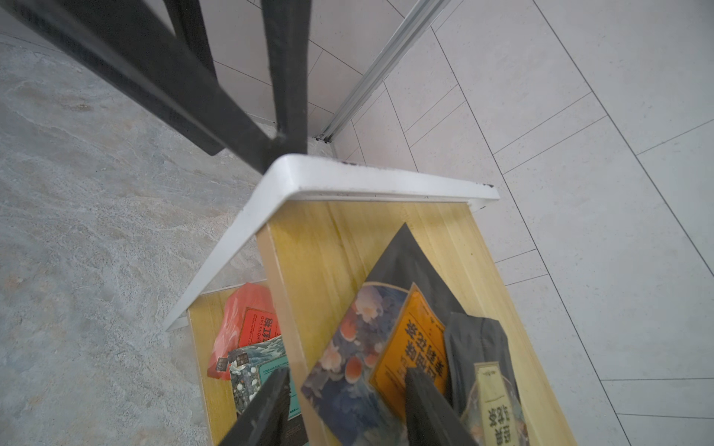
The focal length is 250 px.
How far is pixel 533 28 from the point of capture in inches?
15.00

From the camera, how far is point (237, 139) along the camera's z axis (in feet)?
0.223

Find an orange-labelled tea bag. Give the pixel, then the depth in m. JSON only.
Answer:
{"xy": [390, 347], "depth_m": 0.092}

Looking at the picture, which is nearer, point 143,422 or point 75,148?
point 143,422

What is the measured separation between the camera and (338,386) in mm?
77

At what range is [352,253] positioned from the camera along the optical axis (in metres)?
0.111

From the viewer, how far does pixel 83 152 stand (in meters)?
0.353

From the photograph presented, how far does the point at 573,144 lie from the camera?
346mm

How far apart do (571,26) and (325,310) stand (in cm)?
50.9

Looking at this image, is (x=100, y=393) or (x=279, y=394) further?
(x=100, y=393)

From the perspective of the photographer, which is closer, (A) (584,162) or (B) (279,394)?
(B) (279,394)

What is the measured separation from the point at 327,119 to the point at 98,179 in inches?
20.54

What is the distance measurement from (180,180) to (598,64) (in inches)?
24.76

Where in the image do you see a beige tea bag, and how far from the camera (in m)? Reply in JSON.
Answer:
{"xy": [497, 401], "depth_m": 0.121}

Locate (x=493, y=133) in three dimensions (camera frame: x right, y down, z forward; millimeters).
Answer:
(250, -163, 423)

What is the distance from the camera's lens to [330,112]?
0.693 metres

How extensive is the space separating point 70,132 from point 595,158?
71.9 cm

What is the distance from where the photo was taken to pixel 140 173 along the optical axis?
0.386 metres

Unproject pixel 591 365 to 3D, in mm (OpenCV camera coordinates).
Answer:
(328, 160, 332)
